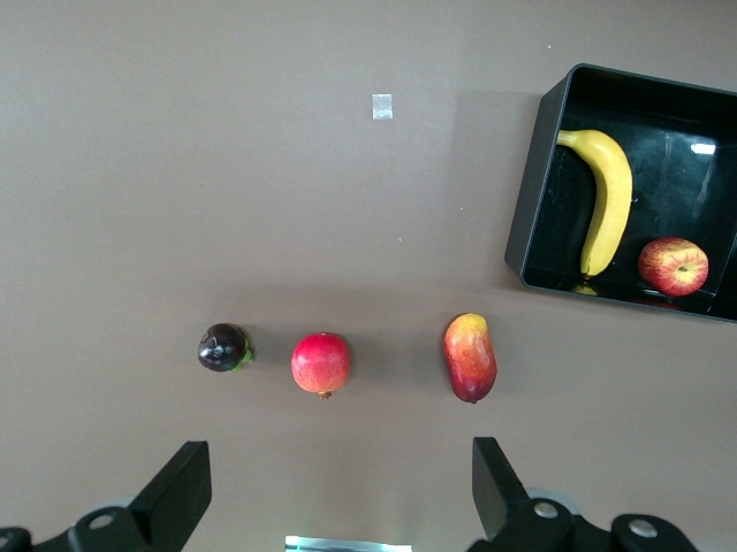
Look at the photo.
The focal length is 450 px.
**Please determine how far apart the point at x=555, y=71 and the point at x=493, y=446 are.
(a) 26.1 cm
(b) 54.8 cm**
(b) 54.8 cm

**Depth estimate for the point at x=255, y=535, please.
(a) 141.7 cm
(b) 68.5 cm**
(b) 68.5 cm

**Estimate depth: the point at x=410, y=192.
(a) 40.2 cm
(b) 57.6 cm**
(b) 57.6 cm

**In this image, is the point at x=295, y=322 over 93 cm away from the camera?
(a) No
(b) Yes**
(a) No

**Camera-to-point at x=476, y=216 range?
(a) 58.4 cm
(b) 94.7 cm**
(a) 58.4 cm

